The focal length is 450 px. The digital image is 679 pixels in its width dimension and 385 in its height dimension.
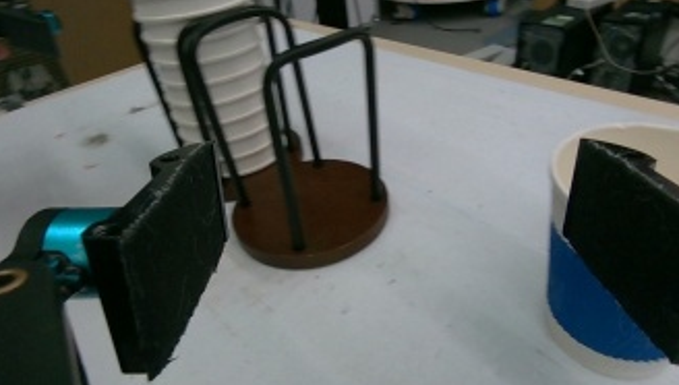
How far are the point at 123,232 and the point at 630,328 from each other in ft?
0.602

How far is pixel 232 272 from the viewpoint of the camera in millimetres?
280

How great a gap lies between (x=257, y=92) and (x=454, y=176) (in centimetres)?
15.5

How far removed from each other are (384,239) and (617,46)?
1.609 metres

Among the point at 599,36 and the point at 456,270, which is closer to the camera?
the point at 456,270

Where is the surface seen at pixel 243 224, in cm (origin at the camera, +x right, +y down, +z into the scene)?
(-6.3, 2.1, 30.0)

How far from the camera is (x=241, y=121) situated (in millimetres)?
323

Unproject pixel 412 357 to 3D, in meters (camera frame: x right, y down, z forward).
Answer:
(0.036, 0.079, 0.216)

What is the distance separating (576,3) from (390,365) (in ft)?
5.724

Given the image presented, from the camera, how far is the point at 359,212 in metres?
0.293

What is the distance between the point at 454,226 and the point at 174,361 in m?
0.178

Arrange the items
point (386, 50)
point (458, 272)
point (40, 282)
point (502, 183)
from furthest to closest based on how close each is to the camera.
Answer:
point (386, 50) > point (502, 183) > point (458, 272) > point (40, 282)

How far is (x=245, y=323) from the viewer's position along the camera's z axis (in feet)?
0.808

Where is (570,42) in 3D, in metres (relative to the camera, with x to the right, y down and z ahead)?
(0.777, -0.505, 1.469)

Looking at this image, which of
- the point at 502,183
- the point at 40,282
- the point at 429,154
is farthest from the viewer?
the point at 429,154

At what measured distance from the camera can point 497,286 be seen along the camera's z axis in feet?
0.798

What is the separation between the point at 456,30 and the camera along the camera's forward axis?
262.1cm

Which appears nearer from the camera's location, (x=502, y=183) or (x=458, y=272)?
(x=458, y=272)

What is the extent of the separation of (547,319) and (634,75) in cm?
164.8

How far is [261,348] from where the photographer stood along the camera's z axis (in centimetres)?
23.2

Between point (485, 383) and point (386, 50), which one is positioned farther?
point (386, 50)

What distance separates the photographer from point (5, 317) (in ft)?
0.188

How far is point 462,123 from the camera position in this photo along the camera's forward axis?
15.54 inches
